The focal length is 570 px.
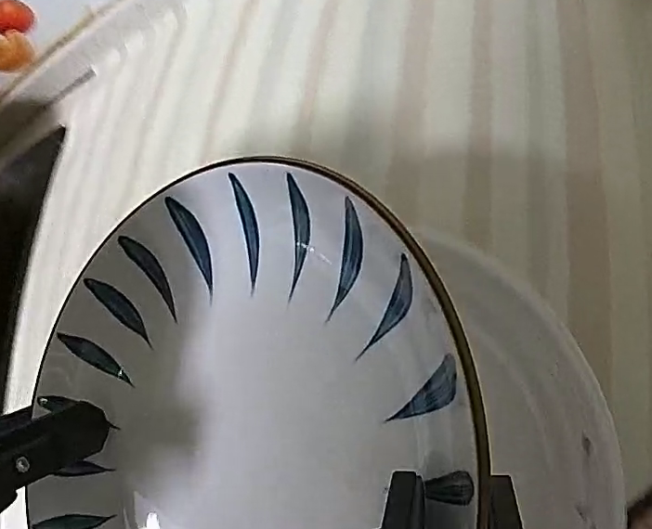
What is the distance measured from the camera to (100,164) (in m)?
0.427

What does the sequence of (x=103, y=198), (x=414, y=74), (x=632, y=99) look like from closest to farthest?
(x=632, y=99)
(x=414, y=74)
(x=103, y=198)

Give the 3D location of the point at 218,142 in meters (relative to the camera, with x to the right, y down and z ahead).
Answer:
(-0.066, -0.073, 0.337)

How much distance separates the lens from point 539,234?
20.4cm

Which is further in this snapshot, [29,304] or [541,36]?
[29,304]

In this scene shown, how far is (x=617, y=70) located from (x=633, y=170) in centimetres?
4.9

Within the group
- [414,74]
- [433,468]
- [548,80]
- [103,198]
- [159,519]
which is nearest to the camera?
[433,468]

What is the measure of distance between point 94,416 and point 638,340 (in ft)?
0.625

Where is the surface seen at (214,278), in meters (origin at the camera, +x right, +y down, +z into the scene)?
(-0.036, 0.004, 0.180)

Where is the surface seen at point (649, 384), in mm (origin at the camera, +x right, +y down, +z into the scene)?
(106, 38, 164)

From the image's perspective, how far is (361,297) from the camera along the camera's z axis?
147 mm

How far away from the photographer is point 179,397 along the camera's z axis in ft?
0.609

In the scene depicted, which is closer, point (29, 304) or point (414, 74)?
point (414, 74)

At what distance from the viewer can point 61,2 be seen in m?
0.444

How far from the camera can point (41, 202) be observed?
48.3 cm

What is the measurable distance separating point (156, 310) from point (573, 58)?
0.636ft

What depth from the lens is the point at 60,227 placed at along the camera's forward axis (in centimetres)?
44.0

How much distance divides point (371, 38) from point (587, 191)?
0.501 ft

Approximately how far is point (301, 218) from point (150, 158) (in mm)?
258

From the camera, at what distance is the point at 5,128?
0.614 meters

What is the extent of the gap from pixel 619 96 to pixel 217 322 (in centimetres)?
17.4

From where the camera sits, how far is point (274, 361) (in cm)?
16.6

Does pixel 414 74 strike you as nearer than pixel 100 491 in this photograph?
No
